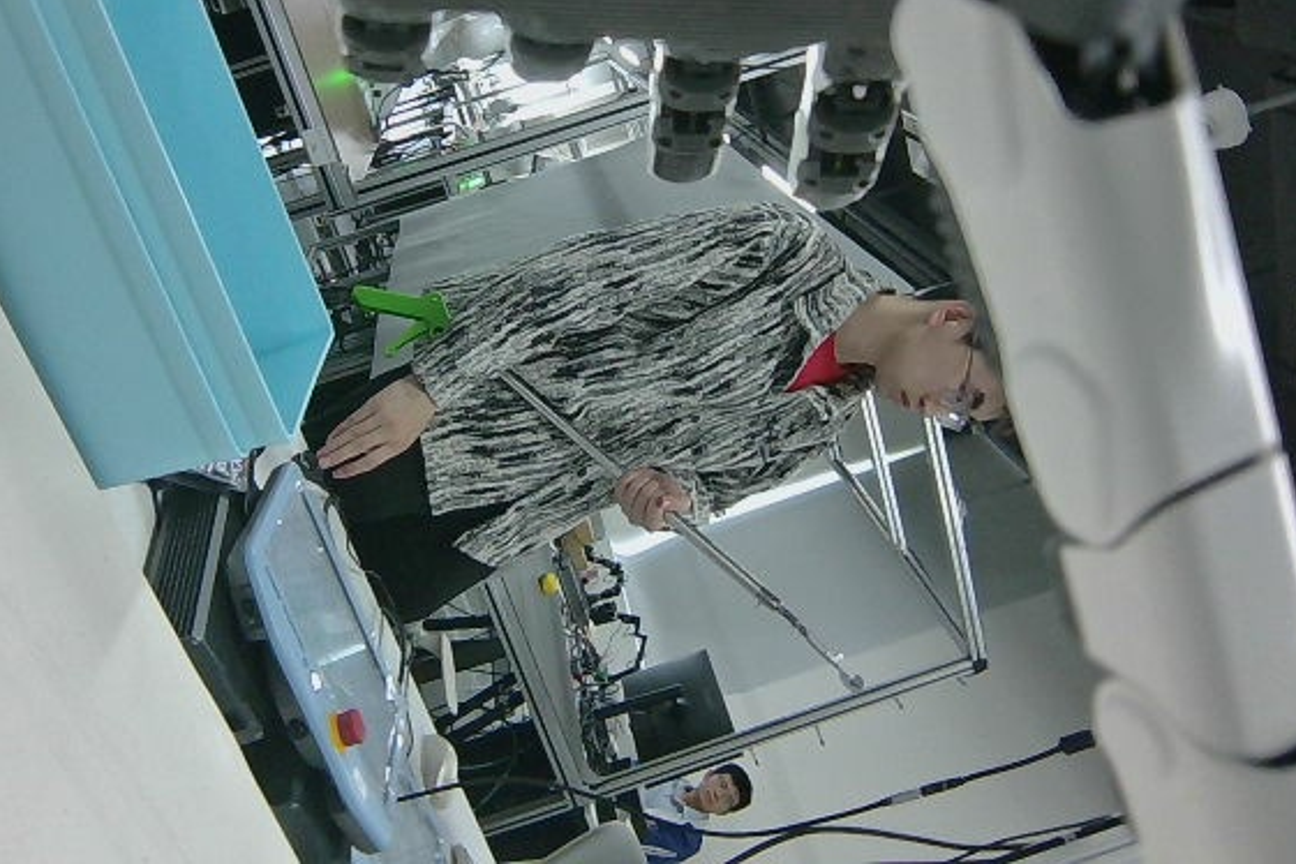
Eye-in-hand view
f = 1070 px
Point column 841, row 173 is 14.4 inches above the table.
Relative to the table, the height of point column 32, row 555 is 0.0 inches.
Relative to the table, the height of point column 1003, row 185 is 13.6 inches.
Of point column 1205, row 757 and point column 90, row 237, point column 90, row 237 is lower.
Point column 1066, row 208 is 13.7 inches above the table.
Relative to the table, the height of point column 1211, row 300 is 14.1 inches.
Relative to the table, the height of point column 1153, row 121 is 13.9 inches.
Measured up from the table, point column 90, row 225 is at 2.7 inches.
